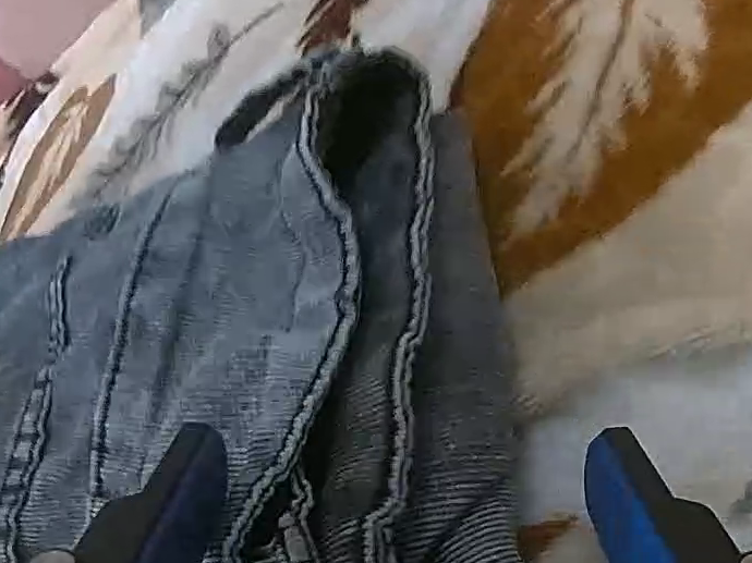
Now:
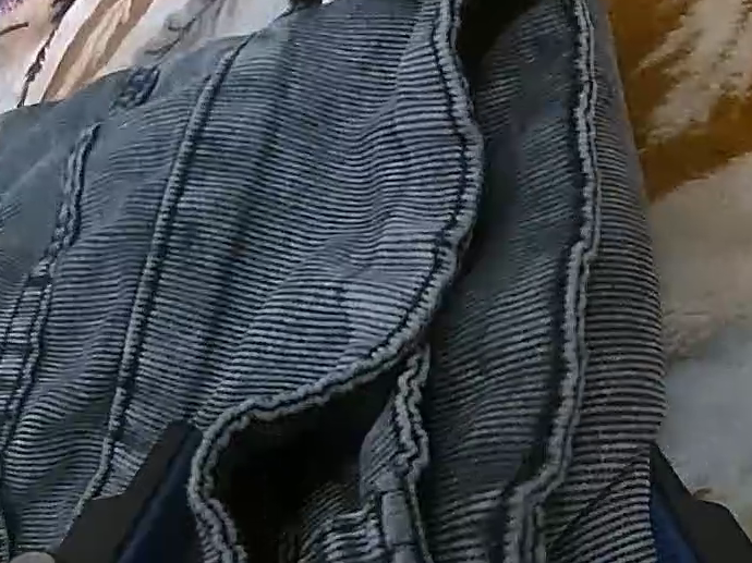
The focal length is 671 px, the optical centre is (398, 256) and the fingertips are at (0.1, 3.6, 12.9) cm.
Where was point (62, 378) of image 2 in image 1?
[59, 453]
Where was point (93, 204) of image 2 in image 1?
[76, 319]
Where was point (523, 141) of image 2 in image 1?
[382, 252]
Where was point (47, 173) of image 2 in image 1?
[34, 296]
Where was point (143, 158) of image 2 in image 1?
[108, 278]
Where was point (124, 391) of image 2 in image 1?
[98, 453]
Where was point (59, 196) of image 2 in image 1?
[47, 315]
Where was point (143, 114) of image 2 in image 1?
[106, 243]
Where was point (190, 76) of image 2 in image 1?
[140, 211]
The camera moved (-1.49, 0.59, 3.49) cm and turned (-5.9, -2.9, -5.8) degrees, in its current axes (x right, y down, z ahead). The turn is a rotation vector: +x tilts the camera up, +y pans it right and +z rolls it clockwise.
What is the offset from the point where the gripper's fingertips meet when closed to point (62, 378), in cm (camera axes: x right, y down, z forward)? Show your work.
In image 1: (59, 453)
Lens distortion: too large to triangulate
Estimated depth: about 12.0 cm
Right of the camera: about -6.7 cm
Down from the camera: about 2.4 cm
Offset = (right, down, depth) - fingertips = (-6.7, 2.4, 12.0) - (0.1, 3.6, 12.9) = (-6.8, -1.2, -0.9) cm
Is that point where the fingertips would close? no
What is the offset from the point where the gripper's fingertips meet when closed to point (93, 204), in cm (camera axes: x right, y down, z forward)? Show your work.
In image 1: (76, 319)
Lens distortion: too large to triangulate
Estimated depth: about 14.2 cm
Right of the camera: about -7.0 cm
Down from the camera: about -1.2 cm
Offset = (right, down, depth) - fingertips = (-7.0, -1.2, 14.2) - (0.1, 3.6, 12.9) = (-7.1, -4.8, 1.3) cm
Is that point where the fingertips would close? no
